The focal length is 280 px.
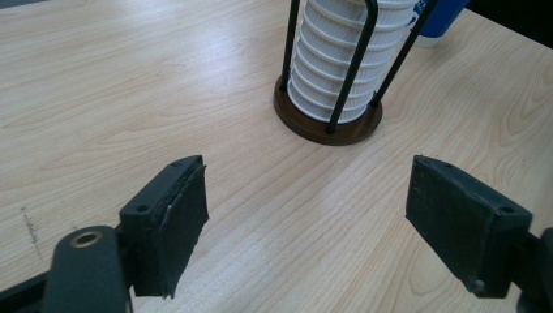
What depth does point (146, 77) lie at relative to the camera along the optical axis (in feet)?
0.899

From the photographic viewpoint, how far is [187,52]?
12.05 inches

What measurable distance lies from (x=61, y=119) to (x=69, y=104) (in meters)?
0.017

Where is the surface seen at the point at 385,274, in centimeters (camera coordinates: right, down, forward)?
(7.3, 8.0, 19.1)

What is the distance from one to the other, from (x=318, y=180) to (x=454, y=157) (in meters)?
0.141

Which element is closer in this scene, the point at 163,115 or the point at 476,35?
the point at 163,115

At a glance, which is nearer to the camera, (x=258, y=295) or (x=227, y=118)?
(x=258, y=295)

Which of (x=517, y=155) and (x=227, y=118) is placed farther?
(x=517, y=155)

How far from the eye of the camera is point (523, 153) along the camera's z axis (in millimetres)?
283

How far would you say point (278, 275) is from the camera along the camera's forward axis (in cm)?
18.1

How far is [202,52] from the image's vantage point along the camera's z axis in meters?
0.310

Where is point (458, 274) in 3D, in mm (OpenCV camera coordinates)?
(48, 31, 75)

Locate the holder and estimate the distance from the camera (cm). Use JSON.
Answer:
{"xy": [330, 123], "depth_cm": 23.9}

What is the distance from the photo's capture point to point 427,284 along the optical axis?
0.190 metres

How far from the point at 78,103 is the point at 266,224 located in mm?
193

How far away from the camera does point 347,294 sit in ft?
0.590

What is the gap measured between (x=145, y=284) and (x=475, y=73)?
0.436 m

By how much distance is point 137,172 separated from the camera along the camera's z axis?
211mm
